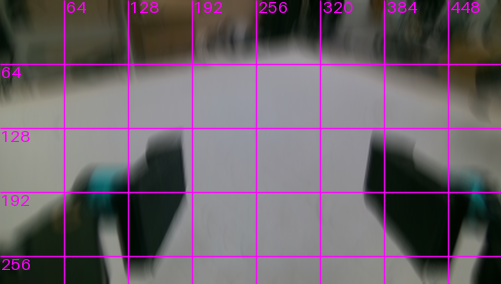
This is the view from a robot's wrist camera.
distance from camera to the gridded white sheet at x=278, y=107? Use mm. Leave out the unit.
362
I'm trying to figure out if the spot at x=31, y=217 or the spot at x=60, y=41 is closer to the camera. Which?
spot at x=31, y=217
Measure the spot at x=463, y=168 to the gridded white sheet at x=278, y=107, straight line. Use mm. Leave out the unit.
227
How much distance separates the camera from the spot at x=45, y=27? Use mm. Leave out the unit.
1438
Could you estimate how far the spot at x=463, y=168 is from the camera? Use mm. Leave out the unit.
281
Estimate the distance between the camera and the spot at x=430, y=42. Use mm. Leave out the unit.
2957
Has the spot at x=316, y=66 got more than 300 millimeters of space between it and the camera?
yes
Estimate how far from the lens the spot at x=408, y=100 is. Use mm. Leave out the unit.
432
